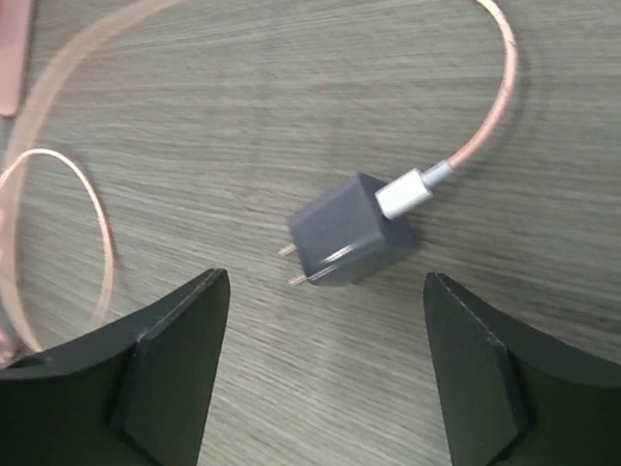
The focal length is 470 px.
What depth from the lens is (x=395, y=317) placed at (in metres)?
0.17

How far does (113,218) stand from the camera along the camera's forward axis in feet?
0.95

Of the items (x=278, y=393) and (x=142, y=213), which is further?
(x=142, y=213)

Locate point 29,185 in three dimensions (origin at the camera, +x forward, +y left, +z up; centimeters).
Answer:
(36.6, 21.6, 3.7)

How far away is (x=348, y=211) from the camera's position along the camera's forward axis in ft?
0.51

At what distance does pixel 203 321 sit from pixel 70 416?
2.37 inches

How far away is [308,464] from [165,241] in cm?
13.7

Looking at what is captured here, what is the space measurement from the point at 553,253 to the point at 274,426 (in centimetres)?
13.0

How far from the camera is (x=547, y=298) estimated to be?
0.14m

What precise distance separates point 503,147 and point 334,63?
8.5 centimetres

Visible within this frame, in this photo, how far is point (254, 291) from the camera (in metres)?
0.21

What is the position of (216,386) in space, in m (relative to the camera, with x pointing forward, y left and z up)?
(0.220, 0.044, -0.072)

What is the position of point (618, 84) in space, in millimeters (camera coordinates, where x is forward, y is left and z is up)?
(135, -93, 45)

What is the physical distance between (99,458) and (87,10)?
1.182 feet

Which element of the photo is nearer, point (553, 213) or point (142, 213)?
point (553, 213)

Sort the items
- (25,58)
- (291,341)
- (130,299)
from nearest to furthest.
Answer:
1. (291,341)
2. (130,299)
3. (25,58)

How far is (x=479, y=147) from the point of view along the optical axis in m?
0.16

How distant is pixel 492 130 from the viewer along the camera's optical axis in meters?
0.16

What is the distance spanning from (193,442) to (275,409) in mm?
84

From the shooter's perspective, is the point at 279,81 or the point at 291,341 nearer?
the point at 291,341

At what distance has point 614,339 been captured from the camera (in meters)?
0.13

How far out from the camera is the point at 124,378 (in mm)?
80

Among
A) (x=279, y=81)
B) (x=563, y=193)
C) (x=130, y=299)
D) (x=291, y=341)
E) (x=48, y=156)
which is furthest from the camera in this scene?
(x=48, y=156)
